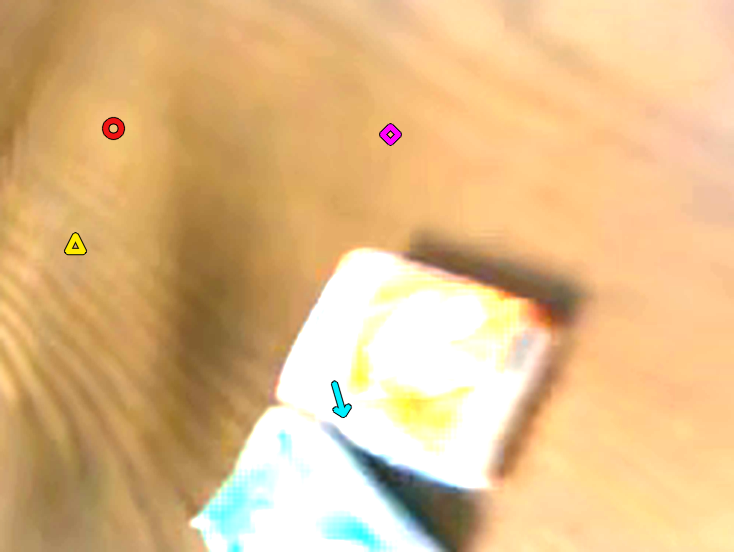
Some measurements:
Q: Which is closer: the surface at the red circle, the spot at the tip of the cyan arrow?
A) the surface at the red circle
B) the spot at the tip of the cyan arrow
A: B
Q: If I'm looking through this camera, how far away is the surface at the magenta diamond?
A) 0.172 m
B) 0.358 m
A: B
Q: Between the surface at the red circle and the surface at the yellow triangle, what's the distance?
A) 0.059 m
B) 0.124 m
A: A
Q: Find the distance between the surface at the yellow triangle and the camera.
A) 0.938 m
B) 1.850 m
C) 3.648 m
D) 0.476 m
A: D
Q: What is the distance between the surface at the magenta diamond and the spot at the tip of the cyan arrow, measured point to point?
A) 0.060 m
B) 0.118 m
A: B
